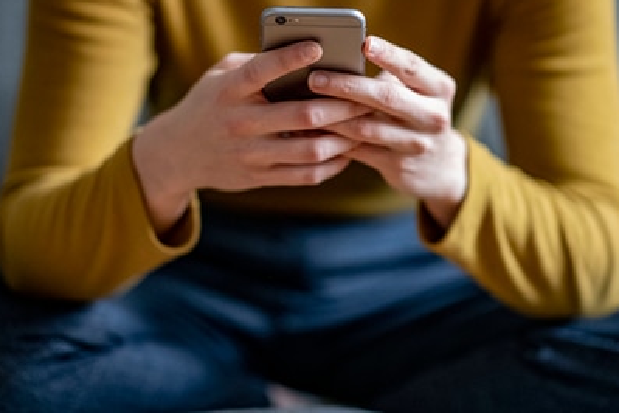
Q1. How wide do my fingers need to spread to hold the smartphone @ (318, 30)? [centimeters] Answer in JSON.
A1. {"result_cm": 5.7}

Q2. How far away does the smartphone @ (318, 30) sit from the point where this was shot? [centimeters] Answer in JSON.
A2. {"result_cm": 100.0}

